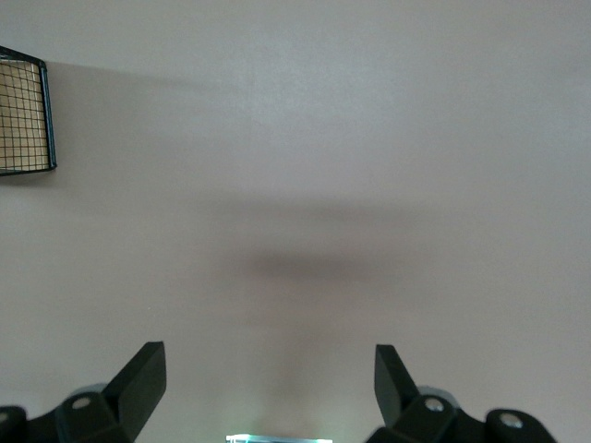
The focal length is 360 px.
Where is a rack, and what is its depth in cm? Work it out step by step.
Pixel: (24, 115)
Edges: (28, 55), (28, 173)
Size in pixels = 173 - 55 = 118 px
Real size ≈ 16.3 cm
Depth = focal length · real size / size in pixels = 360 · 16.3 / 118 = 49.7 cm
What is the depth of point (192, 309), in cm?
60.0
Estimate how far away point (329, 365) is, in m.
0.617
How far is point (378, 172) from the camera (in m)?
0.544
